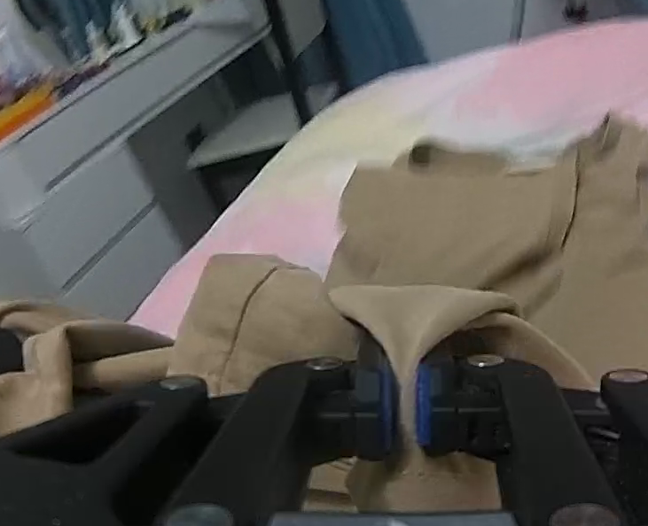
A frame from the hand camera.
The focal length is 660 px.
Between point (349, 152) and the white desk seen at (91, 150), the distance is eighty-four centimetres.
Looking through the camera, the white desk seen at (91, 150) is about one hundred forty centimetres away.
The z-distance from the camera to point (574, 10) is one hundred twenty-two centimetres.
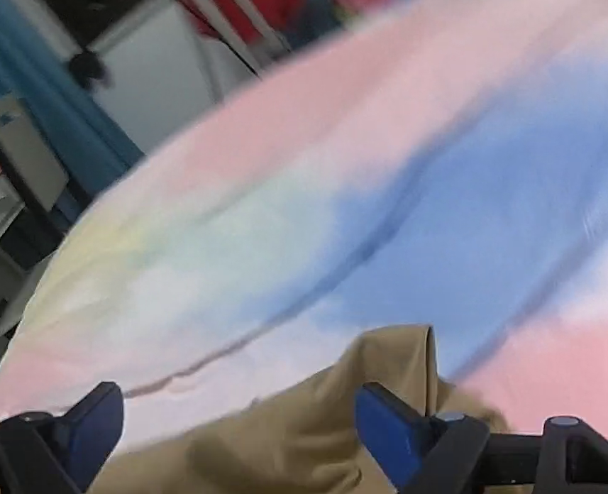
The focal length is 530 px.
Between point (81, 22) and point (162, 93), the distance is forty-four centimetres.
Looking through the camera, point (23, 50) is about one hundred fifty-one centimetres away.
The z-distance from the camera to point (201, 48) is one hundred sixty-four centimetres.
